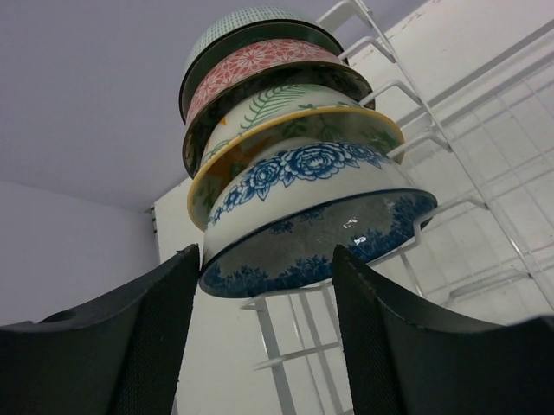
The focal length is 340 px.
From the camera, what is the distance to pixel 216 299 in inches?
23.16

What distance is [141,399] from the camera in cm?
8.7

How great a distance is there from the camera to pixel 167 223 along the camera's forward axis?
0.713m

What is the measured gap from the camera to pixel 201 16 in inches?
16.84

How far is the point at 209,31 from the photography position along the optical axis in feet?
0.613

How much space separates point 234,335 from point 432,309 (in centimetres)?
51.2

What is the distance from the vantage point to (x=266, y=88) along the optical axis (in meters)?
0.159

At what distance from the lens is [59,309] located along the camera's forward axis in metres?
0.556

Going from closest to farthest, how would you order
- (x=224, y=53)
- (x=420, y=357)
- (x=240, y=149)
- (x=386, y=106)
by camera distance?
(x=420, y=357) → (x=240, y=149) → (x=224, y=53) → (x=386, y=106)

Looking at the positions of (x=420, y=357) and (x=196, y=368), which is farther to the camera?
(x=196, y=368)

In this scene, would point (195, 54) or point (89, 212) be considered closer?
point (195, 54)

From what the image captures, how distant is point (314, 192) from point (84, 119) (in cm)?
52.6

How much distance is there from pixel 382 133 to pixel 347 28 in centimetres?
41.4

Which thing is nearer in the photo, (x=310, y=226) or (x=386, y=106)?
(x=310, y=226)

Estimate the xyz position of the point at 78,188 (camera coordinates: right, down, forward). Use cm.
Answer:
(-39.9, -4.3, 65.3)

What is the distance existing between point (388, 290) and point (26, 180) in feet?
2.302

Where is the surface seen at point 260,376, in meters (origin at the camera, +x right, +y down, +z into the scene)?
(-0.034, 0.250, 0.504)

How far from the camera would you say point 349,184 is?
0.398ft

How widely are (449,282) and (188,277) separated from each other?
34.5 cm

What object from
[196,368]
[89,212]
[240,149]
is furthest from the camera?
[89,212]

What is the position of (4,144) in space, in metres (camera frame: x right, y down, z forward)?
(-0.431, -0.102, 0.518)

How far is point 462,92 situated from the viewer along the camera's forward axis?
1.345 ft

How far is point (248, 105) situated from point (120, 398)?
0.405 ft
